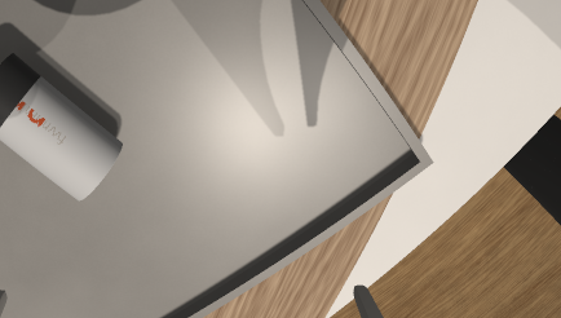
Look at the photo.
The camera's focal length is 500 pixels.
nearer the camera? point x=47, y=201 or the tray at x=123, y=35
tray at x=123, y=35
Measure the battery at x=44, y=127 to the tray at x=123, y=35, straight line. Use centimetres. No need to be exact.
4
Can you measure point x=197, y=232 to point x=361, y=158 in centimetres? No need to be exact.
7
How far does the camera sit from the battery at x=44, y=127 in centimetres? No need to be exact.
14
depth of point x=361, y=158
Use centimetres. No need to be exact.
20
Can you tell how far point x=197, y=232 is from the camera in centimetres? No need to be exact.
20
